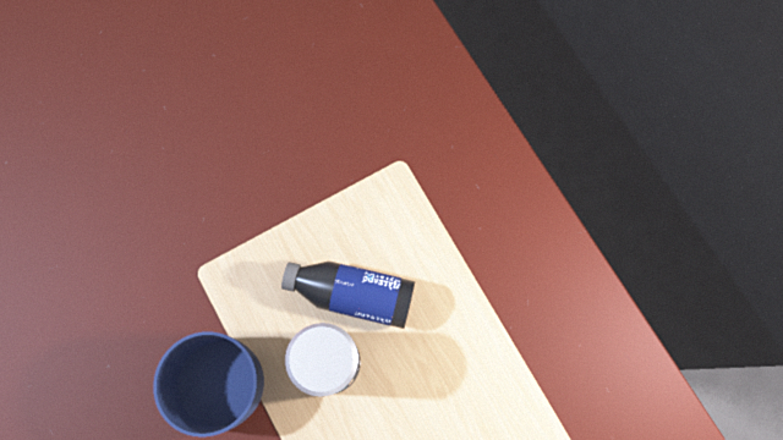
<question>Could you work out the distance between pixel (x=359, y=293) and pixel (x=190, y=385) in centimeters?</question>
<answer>20.6 cm</answer>
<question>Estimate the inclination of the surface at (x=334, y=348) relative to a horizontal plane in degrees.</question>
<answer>0 degrees</answer>
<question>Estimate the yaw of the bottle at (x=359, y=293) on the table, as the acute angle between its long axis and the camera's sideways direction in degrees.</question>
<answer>13 degrees</answer>
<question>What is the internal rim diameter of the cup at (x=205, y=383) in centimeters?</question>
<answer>9.4 cm</answer>
